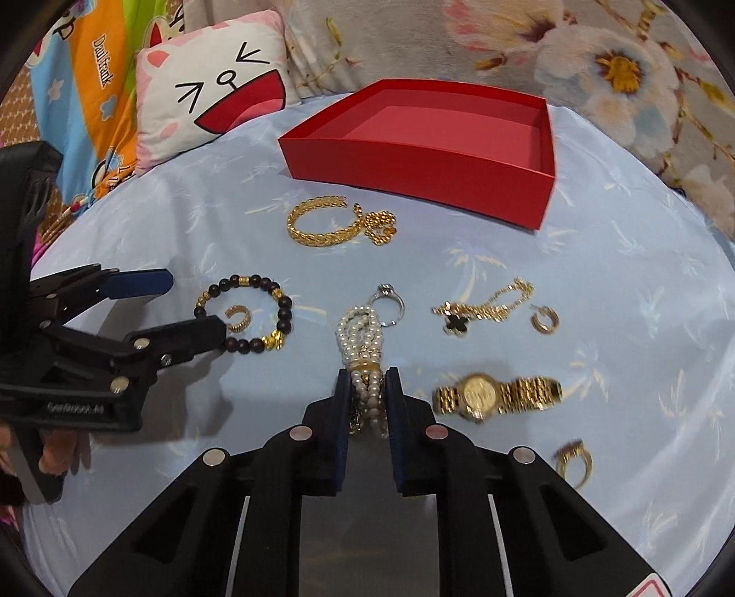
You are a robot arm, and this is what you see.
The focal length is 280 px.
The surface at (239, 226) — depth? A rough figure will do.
0.22 m.

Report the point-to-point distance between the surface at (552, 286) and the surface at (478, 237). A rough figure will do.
0.06 m.

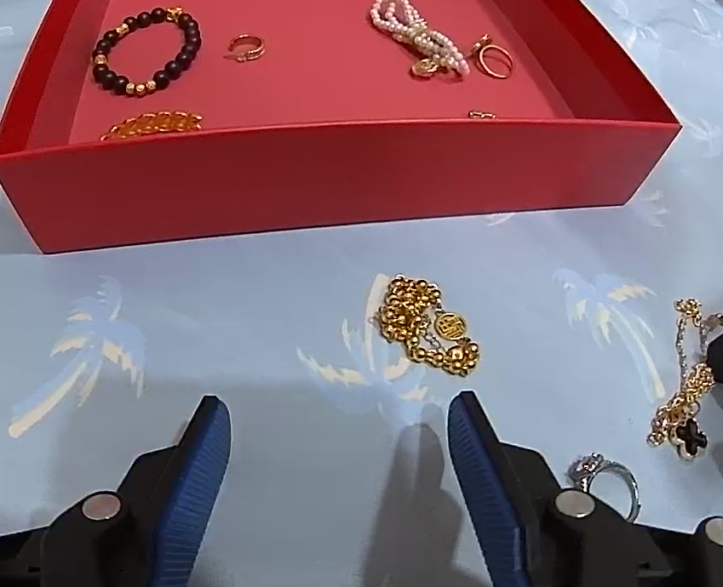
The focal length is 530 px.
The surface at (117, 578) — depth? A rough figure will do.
0.06 m.

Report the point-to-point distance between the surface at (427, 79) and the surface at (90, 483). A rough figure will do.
0.22 m.

